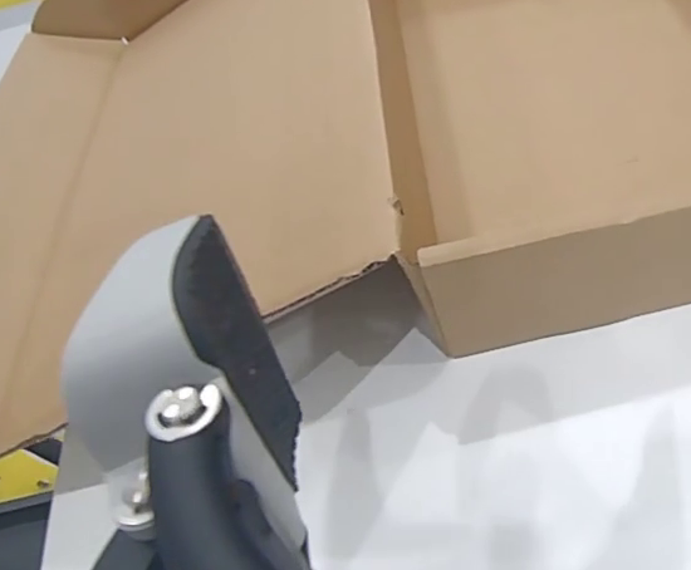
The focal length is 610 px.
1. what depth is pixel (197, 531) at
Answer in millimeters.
Along the camera's viewing axis, pixel (197, 531) is 81 mm out.
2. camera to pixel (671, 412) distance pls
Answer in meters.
The range from the camera to pixel (671, 412) is 0.213 m.
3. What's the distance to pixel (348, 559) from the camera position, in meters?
In this image, the depth of pixel (348, 559) is roughly 0.223 m.
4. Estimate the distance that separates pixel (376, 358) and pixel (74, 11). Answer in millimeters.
Measured point to point, pixel (376, 358) and pixel (74, 11) are 358 mm apart.
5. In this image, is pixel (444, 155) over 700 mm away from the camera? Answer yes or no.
No.
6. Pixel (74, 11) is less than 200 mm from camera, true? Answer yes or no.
No.
